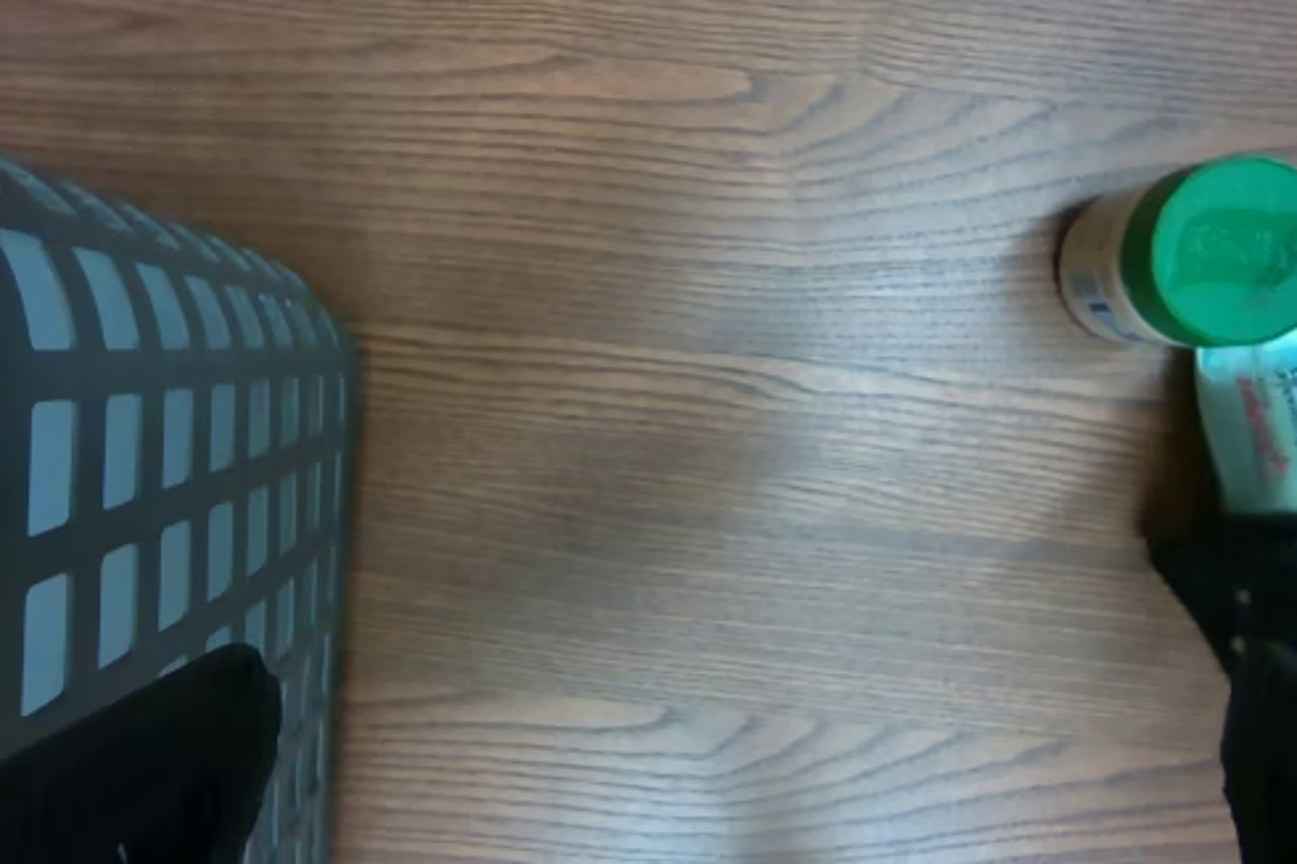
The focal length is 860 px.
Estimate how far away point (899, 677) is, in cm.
39.2
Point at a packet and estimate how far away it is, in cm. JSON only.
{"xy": [1261, 379], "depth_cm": 33.8}
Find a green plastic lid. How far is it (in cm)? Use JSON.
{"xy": [1232, 239], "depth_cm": 29.3}
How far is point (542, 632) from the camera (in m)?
0.390
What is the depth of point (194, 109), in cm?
37.2
